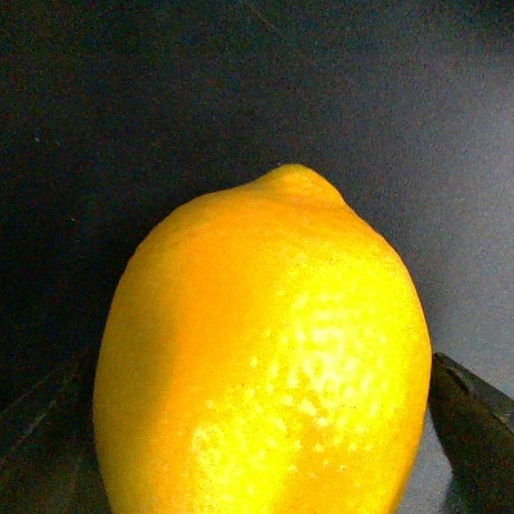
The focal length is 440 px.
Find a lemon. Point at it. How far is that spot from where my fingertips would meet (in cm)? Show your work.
Where the fingertips would meet: at (259, 366), depth: about 10.0 cm
Lemon: at (268, 328), depth: about 6.4 cm
Forward = object depth - fingertip depth = 6.4 - 10.0 = -3.6 cm
Right of the fingertips: about -0.2 cm
Down from the fingertips: about -1.4 cm
Total distance = sqrt(forward^2 + right^2 + down^2) = sqrt((-3.6)^2 + (-0.2)^2 + (-1.4)^2) = 3.9 cm
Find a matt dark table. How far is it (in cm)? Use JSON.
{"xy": [37, 163], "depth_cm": 12.3}
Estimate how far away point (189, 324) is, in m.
0.065
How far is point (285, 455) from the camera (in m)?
0.063
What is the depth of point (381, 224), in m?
0.114
